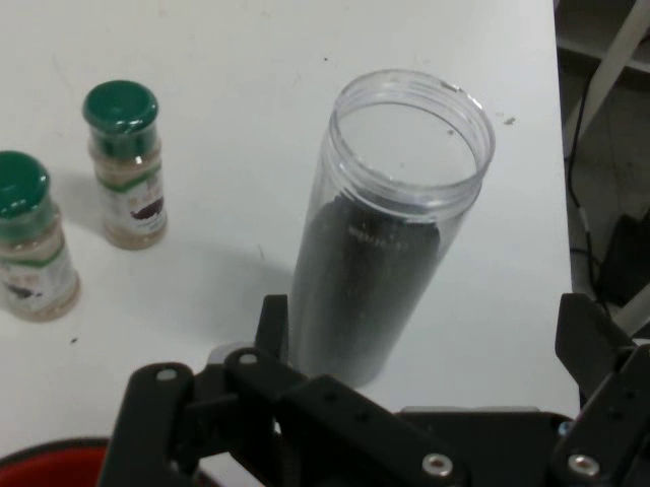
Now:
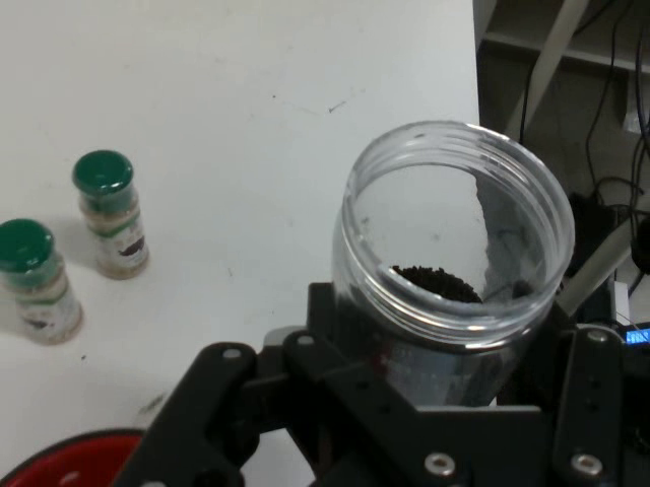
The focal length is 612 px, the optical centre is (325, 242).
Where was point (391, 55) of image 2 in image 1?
[463, 26]
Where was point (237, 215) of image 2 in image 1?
[275, 187]
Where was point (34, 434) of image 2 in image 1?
[3, 432]
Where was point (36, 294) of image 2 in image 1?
[20, 251]
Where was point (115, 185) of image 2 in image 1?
[133, 122]
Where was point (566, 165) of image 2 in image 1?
[617, 185]
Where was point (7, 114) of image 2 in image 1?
[17, 49]
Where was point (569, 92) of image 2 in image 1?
[623, 109]
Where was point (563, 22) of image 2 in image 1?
[631, 28]
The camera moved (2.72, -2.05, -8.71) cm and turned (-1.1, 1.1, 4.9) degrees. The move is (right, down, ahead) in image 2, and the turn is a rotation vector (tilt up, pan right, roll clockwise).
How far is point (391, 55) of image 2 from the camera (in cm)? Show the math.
Same point in image 1: (463, 26)
Lens distortion: small
Corrected for the turn = (463, 26) rotated by (1.1, -1.1, -4.9) degrees = (432, 3)
Disparity in y = 3 - 55 = -52 px
Pixels from centre = 3 - 242 = -239 px
Depth = (focal length · move down - pixels from centre · move ahead) / disparity = (612 · (-2.05) - (-239) · (-8.71)) / (-52) = (-1254.6 - 2081.69) / (-52) = -3336.29 / (-52) = 64.2 cm
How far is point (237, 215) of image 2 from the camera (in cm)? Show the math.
Same point in image 1: (275, 187)
Lens distortion: small
Corrected for the turn = (275, 187) rotated by (1.1, -1.1, -4.9) degrees = (258, 180)
Disparity in y = 180 - 215 = -35 px
Pixels from centre = 180 - 242 = -62 px
Depth = (focal length · move down - pixels from centre · move ahead) / disparity = (612 · (-2.05) - (-62) · (-8.71)) / (-35) = (-1254.6 - 540.02) / (-35) = -1794.62 / (-35) = 51.3 cm
